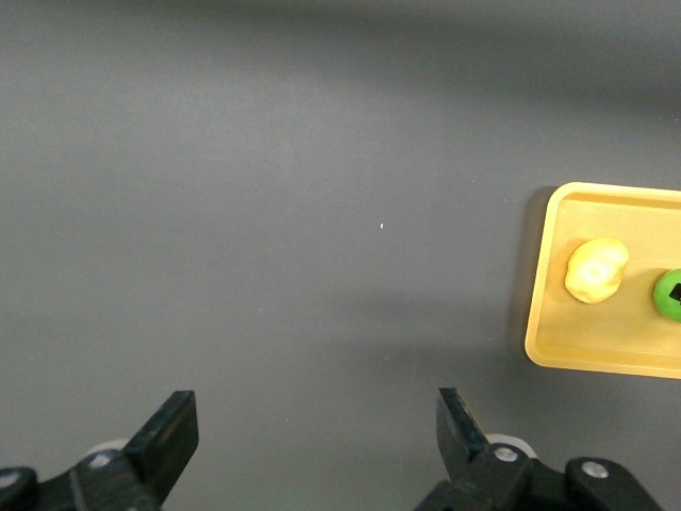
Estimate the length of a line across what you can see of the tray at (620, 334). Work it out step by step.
True size ≈ 26.4 cm
Edge pixels: (602, 370), (618, 187)
Size in the image = √((618 - 602)² + (370 - 187)²) = 184 px
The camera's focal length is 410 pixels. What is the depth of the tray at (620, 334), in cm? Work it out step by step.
Distance = focal length × true size / size in the image = 410 × 26.4 / 184 = 58.8 cm
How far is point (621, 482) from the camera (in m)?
0.09
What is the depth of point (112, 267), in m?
0.62
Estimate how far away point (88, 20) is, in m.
0.56
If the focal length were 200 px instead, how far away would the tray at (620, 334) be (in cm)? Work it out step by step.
Distance = focal length × true size / size in the image = 200 × 26.4 / 184 = 28.7 cm
